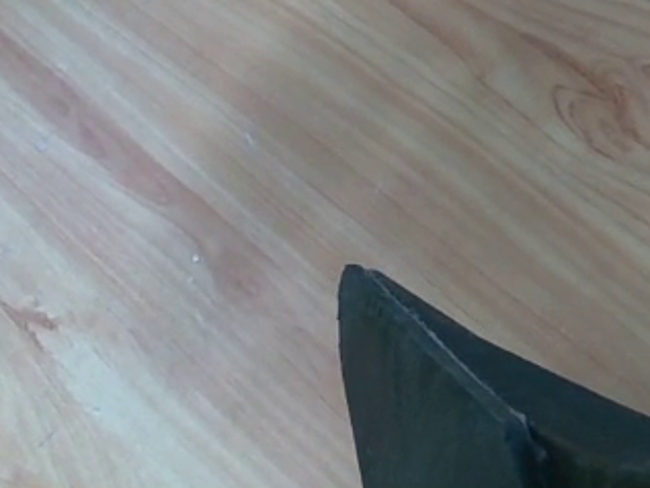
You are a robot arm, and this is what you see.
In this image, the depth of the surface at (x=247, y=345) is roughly 26.9 cm.
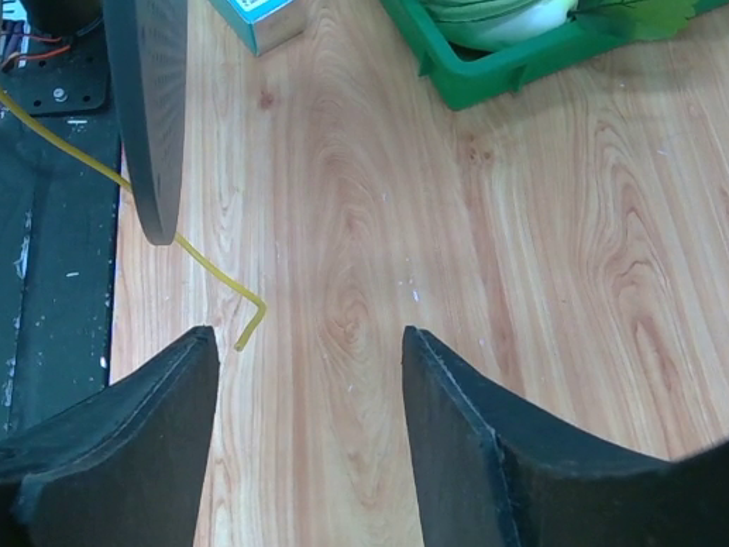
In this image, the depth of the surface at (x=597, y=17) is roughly 42.5 cm.
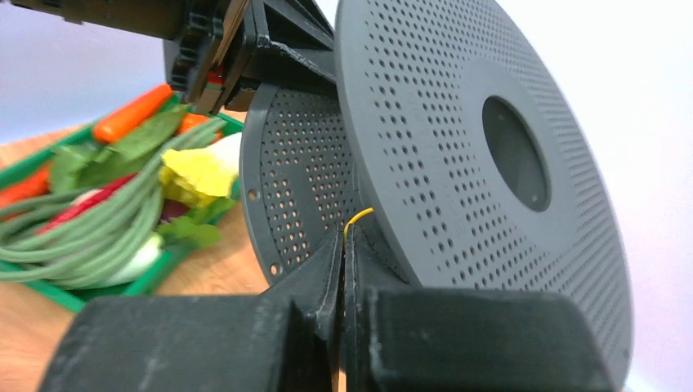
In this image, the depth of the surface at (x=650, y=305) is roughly 46.8 cm.
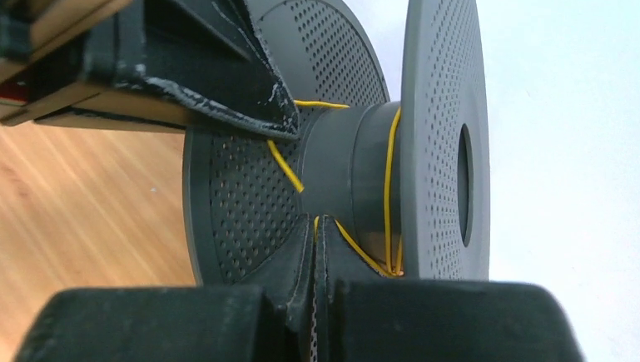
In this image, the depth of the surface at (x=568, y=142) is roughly 28.8 cm.
